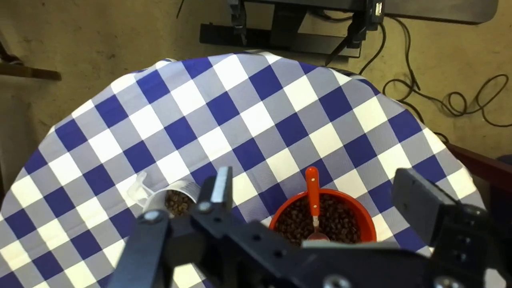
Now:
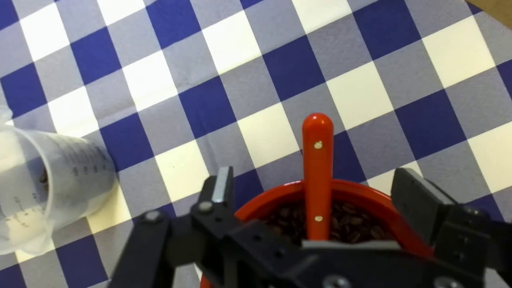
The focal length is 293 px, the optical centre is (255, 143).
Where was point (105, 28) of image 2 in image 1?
[183, 117]
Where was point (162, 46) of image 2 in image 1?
[219, 124]
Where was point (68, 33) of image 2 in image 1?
[161, 121]
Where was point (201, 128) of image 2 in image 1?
[247, 165]
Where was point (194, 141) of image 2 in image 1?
[244, 173]
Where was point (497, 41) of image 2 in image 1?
[387, 108]
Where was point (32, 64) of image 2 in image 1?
[142, 141]
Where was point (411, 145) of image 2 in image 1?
[352, 161]
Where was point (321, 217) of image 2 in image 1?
[316, 205]
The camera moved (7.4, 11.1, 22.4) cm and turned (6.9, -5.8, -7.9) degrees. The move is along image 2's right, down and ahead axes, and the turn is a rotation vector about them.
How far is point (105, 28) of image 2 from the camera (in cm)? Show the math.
Match in image 1: (183, 117)
Lens distortion: small
With the camera's turn undone = (183, 117) rotated by (-6.9, 5.8, 7.9) degrees = (216, 145)
Parallax in y = 145 - 28 = 117 px
Pixels from centre = 145 - 143 = 2 px
Depth = (focal length · move down - pixels from centre · move ahead) / parallax = (293 · 11.1 - 2 · 22.4) / 117 = (3252.3 - 44.8) / 117 = 3207.5 / 117 = 27.4 cm
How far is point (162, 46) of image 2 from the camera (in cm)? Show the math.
Match in image 1: (219, 124)
Lens distortion: small
With the camera's turn undone = (219, 124) rotated by (-6.9, 5.8, 7.9) degrees = (249, 157)
Parallax in y = 157 - 46 = 111 px
Pixels from centre = 157 - 143 = 14 px
Depth = (focal length · move down - pixels from centre · move ahead) / parallax = (293 · 11.1 - 14 · 22.4) / 111 = (3252.3 - 313.6) / 111 = 2938.7 / 111 = 26.5 cm
